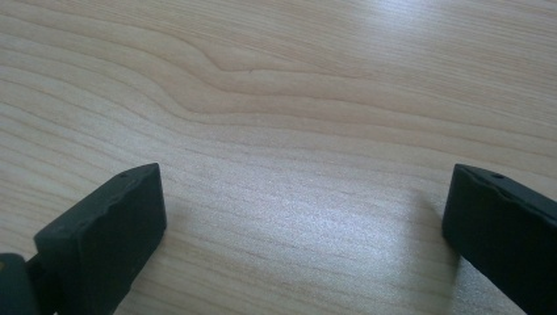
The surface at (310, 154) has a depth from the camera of 10.9 centimetres.
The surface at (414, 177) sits 10.5 centimetres from the camera.
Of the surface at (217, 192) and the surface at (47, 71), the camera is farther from the surface at (47, 71).
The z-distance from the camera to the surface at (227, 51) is 13.2 centimetres.
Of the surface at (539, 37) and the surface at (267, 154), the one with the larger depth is the surface at (539, 37).
